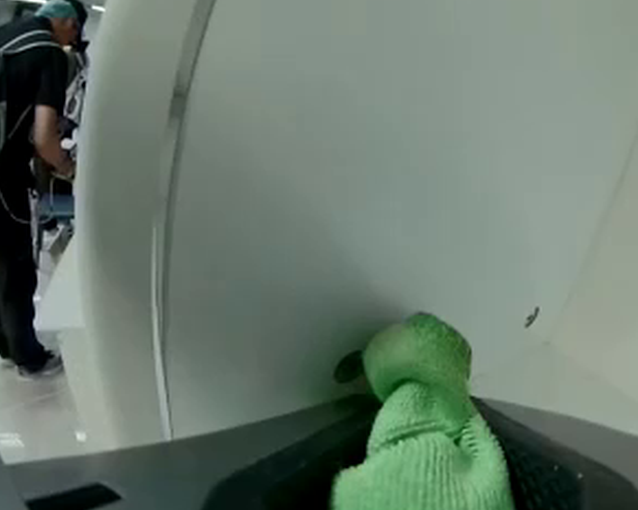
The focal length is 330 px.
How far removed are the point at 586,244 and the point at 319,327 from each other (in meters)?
0.190

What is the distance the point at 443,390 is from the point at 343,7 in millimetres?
107

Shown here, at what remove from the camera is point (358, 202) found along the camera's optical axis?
8.8 centimetres

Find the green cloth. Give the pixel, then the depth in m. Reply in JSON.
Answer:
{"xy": [411, 500], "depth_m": 0.060}

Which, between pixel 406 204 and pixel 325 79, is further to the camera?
pixel 406 204

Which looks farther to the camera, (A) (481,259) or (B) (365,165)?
(A) (481,259)

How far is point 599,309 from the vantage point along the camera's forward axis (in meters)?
0.174

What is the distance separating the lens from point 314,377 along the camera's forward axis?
0.369 ft

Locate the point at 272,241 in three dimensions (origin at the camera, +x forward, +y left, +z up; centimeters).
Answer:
(8.4, 1.1, 0.3)

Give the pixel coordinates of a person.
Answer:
[12, 189]

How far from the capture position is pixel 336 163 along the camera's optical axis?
0.263 ft

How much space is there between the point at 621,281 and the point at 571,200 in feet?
0.295

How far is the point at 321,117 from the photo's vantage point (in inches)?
2.89

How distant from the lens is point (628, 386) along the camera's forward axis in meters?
0.151

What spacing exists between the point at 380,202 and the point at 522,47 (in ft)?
0.274

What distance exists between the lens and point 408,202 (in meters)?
0.094

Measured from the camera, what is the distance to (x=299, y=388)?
0.111 meters

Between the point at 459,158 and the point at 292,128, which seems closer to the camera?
the point at 292,128

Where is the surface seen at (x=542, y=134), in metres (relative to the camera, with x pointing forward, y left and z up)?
(0.105, -0.086, 0.049)

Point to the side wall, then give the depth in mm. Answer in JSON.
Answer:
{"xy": [371, 79], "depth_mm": 73}
